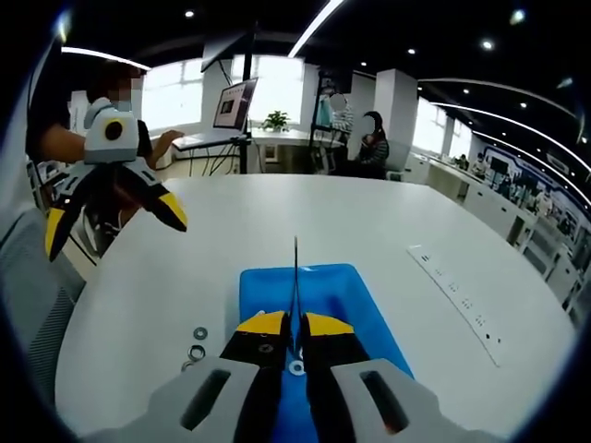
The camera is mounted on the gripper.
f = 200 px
1. Depth ordering question: point x=432, y=333 in front of point x=309, y=329 relative to the camera? True or false?
False
2. farther from camera: point x=240, y=213 than point x=225, y=193? True or false?
False
3. Straight-line distance, point x=432, y=333 to point x=225, y=193 in mm?
Roughly 518 mm
4. Is the gap between the camera and point x=280, y=160 smaller than 7200 mm? True or false?
True
